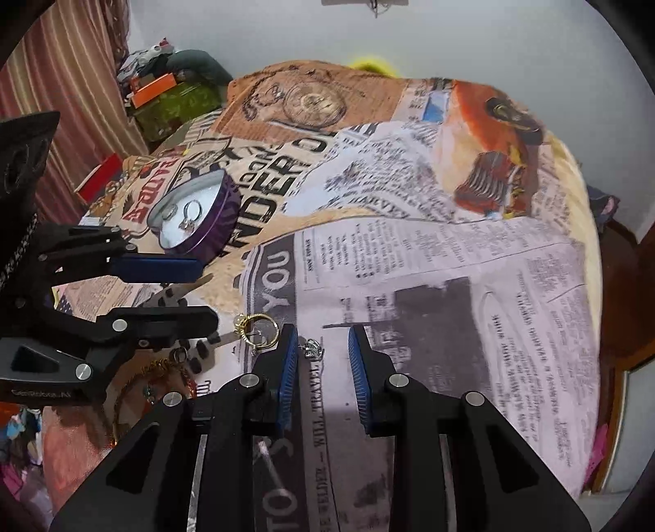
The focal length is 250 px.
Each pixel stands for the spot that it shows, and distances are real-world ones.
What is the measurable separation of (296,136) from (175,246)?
341mm

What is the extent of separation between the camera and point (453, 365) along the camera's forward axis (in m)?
0.12

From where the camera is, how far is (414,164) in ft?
0.75

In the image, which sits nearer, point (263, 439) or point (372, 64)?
point (263, 439)

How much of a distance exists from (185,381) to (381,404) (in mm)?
105

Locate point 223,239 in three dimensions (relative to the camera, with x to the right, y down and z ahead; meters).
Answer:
(-0.086, -0.028, 0.215)

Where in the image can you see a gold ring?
(257,332)

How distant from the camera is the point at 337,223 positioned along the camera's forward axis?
0.17 metres

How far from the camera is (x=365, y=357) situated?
3.64 inches

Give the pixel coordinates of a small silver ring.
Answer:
(312, 349)

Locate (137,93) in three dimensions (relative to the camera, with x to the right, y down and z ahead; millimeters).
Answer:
(-1035, -1011, 885)

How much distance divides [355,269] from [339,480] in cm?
11.8

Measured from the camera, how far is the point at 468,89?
0.41m

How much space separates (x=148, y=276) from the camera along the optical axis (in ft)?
0.41

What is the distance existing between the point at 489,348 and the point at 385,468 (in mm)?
95

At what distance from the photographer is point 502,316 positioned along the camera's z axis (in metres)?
0.14

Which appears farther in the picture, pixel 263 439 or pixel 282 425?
pixel 263 439

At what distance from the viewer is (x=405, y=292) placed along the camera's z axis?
14.6 centimetres

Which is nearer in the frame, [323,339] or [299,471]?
[299,471]
